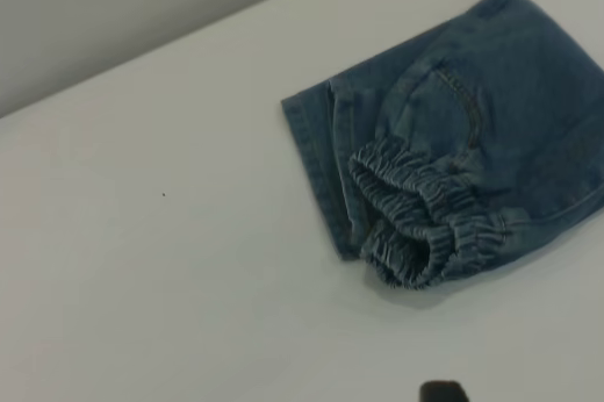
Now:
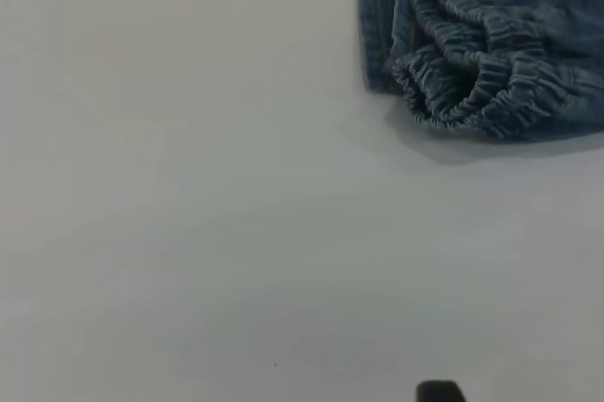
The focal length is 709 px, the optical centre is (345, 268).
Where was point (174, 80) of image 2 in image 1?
[184, 314]
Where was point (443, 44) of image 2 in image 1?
[393, 220]
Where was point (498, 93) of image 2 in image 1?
[450, 257]
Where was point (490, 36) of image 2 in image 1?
[428, 203]
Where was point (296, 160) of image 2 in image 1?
[307, 356]
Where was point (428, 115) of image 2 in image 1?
[399, 283]
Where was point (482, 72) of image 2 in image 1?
[432, 247]
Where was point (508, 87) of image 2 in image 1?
[456, 251]
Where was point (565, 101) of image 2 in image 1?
[502, 242]
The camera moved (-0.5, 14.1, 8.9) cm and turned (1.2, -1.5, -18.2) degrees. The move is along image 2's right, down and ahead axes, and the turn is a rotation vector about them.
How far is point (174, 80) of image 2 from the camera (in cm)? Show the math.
Same point in image 1: (184, 314)
Lens distortion: small
Without the rotation = (184, 314) rotated by (-1.2, 1.5, 18.2) degrees = (194, 279)
Disparity in y = 279 - 80 = 199 px
Pixels from centre = 279 - 268 = 11 px
Depth = (focal length · move down - pixels from centre · move ahead) / disparity = (709 · 14.1 - 11 · 8.9) / 199 = (9996.9 - 97.9) / 199 = 9899 / 199 = 49.7 cm
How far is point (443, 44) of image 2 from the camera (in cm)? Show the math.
Same point in image 1: (393, 220)
Lens distortion: small
Without the rotation = (393, 220) rotated by (-1.2, 1.5, 18.2) degrees = (422, 255)
Disparity in y = 255 - 44 = 211 px
Pixels from centre = 255 - 268 = -13 px
Depth = (focal length · move down - pixels from centre · move ahead) / disparity = (709 · 14.1 - (-13) · 8.9) / 211 = (9996.9 - (-115.7)) / 211 = 10112.6 / 211 = 47.9 cm
